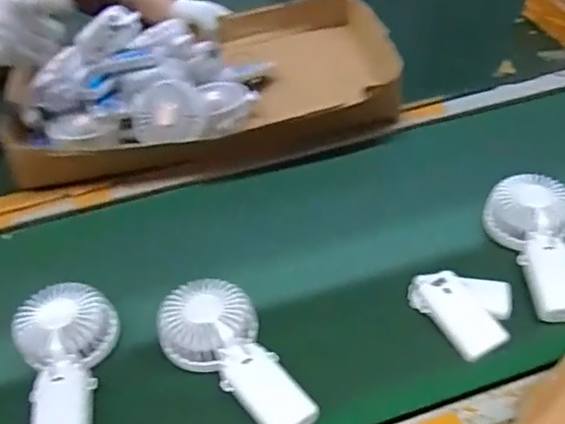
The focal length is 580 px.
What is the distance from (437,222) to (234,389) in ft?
1.20

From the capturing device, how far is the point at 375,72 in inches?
34.77

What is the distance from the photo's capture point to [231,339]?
0.52 m

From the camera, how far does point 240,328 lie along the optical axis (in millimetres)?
530

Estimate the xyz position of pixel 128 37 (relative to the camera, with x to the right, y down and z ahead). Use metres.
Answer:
(-0.224, -0.248, 0.937)

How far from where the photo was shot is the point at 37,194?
0.76 metres

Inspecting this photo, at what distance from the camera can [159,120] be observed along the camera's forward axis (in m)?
0.78

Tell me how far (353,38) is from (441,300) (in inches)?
22.12

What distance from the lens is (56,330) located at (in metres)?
0.54

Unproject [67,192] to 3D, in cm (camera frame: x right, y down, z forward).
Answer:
(-26.8, -1.7, 76.6)

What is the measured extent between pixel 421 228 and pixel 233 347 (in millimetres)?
322

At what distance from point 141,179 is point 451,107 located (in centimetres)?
44.9

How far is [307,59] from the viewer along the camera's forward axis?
981mm

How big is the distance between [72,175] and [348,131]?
0.36 meters

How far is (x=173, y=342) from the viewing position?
0.52 meters

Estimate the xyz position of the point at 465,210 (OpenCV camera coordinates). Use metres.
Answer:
(0.235, 0.002, 0.739)

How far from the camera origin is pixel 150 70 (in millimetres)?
861

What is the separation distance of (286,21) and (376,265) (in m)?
0.53
